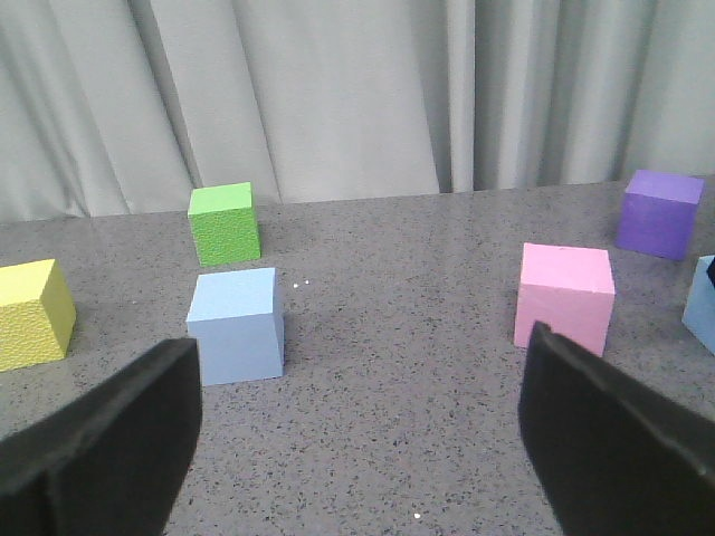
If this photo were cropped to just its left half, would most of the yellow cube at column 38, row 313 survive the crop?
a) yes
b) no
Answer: a) yes
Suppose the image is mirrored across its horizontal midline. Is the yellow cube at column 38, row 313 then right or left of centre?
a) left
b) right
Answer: a) left
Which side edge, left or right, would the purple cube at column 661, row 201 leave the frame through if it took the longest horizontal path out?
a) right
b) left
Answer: b) left
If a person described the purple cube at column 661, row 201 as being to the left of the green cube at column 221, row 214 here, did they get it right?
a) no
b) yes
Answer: a) no
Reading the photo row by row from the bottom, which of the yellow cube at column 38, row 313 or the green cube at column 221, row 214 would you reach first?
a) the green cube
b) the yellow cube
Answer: b) the yellow cube
